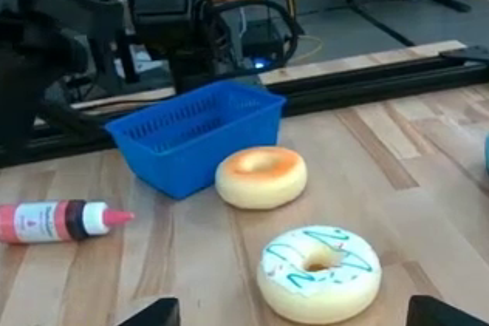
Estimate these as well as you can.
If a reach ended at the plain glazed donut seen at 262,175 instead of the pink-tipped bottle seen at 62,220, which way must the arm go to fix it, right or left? left
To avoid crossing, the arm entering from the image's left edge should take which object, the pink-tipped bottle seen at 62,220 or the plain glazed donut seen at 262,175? the pink-tipped bottle
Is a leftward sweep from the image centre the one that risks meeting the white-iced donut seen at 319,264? no
